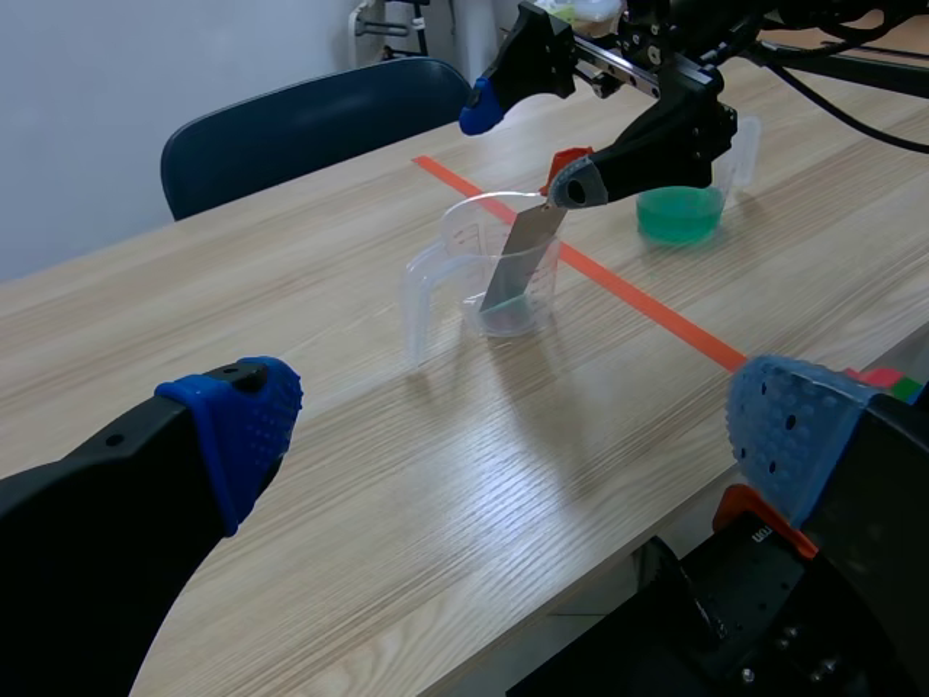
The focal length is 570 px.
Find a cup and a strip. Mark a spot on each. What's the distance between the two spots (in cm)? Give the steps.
Cup: pixel (469, 260), depth: about 39.0 cm
Strip: pixel (636, 298), depth: about 46.6 cm
Difference across the image: about 13.7 cm
Depth difference = 46.6 - 39.0 = 7.6 cm
Total distance = sqrt(difference across the image^2 + depth difference^2) = sqrt(13.7^2 + 7.6^2) = 15.7 cm
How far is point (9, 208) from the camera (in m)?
0.929
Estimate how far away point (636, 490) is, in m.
0.339
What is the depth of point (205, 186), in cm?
67.8
